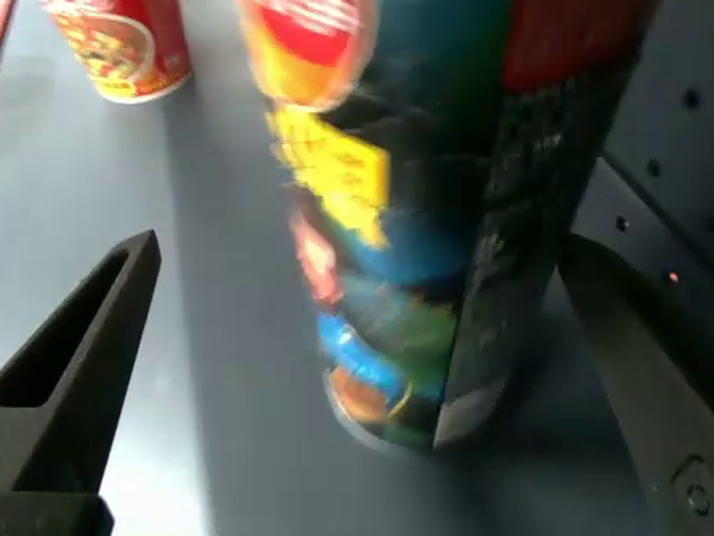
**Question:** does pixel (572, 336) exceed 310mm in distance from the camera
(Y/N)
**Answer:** N

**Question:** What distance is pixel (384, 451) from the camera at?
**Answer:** I'd estimate 189mm.

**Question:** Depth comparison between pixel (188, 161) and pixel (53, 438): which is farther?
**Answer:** Pixel (188, 161) is more distant.

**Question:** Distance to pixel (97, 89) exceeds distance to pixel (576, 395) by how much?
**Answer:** Just about 149mm.

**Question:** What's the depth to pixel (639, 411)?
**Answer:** It's about 94mm away.

